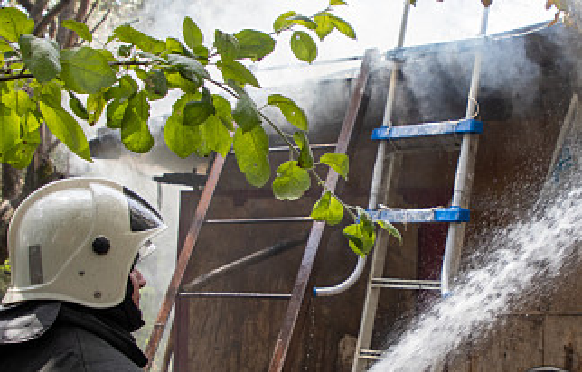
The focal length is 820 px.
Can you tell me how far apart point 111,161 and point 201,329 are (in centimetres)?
164

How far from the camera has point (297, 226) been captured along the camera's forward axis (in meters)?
5.83

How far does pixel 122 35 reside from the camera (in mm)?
1827

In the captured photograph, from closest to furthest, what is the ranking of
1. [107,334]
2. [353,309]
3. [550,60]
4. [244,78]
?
[244,78], [107,334], [550,60], [353,309]

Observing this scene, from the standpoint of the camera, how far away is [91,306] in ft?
8.24

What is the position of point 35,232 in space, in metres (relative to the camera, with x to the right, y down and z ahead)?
(-0.77, 0.15, 2.66)

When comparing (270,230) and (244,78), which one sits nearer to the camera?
(244,78)

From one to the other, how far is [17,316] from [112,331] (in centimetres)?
26

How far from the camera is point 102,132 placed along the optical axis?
6214 millimetres

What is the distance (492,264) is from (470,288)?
0.74ft

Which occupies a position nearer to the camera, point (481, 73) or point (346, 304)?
point (481, 73)

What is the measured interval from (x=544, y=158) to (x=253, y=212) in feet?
7.22

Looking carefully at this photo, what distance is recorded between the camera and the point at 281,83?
5677 mm

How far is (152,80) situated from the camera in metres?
1.81

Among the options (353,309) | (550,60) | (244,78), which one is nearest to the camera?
(244,78)

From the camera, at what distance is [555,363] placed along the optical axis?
183 inches

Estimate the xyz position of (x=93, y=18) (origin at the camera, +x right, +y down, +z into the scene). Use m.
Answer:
(-2.75, -2.36, 12.49)

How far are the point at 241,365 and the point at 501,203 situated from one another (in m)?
2.24

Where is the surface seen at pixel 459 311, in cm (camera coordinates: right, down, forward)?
(101, 76, 481)

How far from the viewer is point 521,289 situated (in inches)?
191

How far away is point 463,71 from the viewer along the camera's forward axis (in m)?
4.78

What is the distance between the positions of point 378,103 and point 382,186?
713 mm

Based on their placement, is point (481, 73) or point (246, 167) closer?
point (246, 167)
